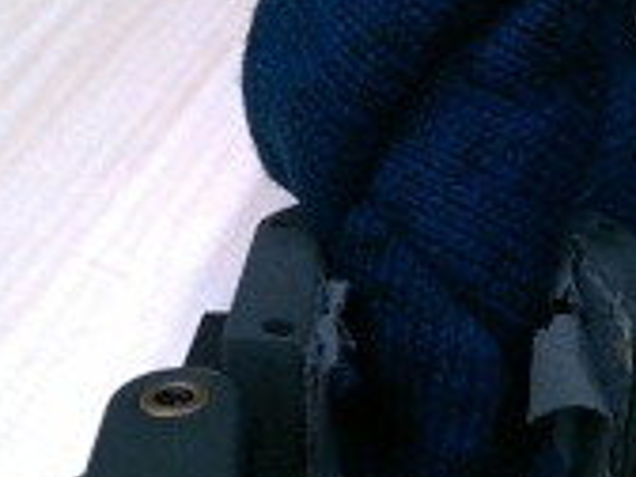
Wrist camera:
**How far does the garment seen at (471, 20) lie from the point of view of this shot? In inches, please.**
about 3.5 in

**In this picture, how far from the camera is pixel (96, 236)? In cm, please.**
about 23.3 cm

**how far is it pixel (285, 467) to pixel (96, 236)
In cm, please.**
about 16.5 cm

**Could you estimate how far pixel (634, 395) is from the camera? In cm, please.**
about 7.7 cm

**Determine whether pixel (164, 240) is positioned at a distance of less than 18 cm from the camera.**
nope

